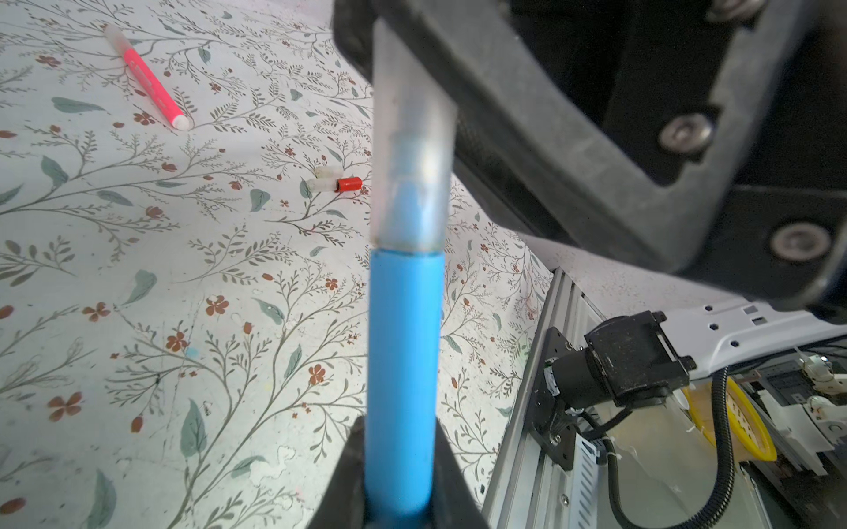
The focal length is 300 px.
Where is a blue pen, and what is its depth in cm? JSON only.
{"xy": [416, 111], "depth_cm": 5.0}
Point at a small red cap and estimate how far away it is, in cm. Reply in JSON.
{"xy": [348, 184], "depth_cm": 39.0}
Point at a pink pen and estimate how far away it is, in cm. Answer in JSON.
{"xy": [160, 96], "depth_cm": 30.1}
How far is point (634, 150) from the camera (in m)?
0.06
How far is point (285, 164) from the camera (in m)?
0.36
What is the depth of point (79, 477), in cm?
15.7
